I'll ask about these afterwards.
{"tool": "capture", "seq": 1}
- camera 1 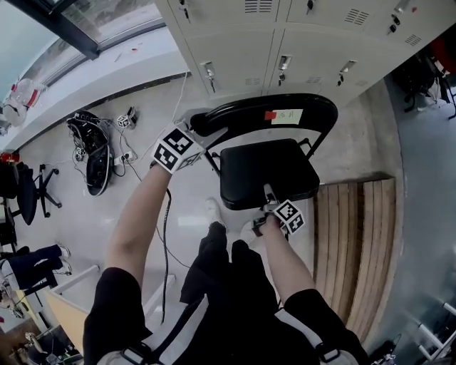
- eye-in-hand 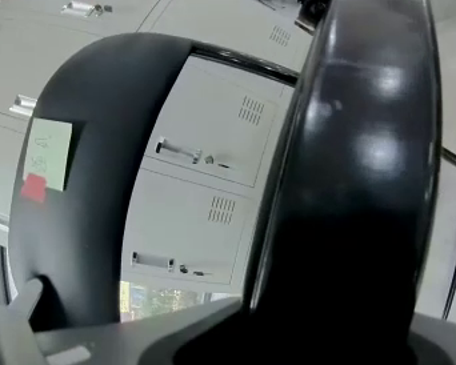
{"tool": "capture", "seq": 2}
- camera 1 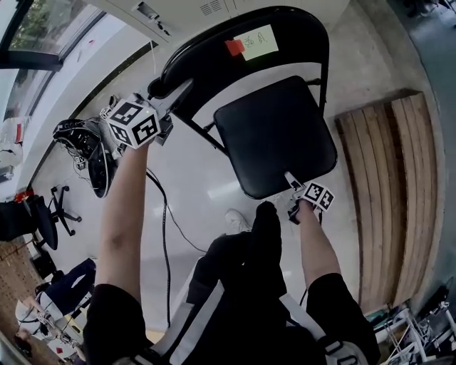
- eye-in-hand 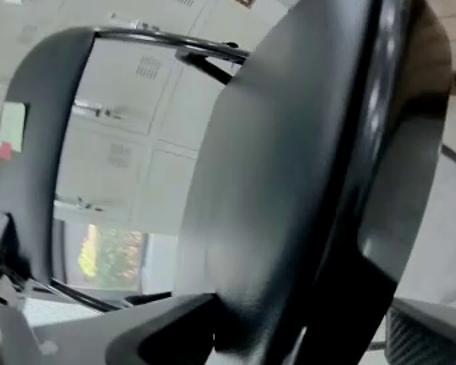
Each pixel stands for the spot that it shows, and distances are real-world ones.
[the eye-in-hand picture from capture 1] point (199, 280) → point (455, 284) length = 1.138 metres
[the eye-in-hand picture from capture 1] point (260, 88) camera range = 0.571 metres
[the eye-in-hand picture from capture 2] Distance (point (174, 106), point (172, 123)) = 0.057 metres
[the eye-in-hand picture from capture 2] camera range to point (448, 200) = 0.275 metres
